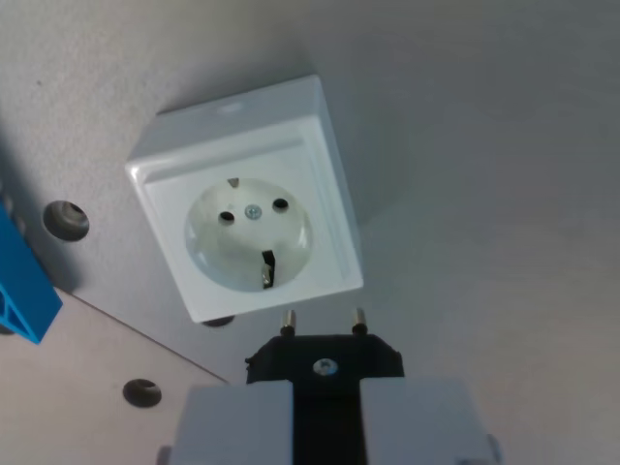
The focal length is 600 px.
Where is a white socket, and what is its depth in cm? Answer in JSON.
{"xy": [237, 176], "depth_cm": 17.4}
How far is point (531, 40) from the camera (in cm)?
20.5
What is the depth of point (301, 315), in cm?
25.6
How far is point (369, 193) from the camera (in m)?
0.230
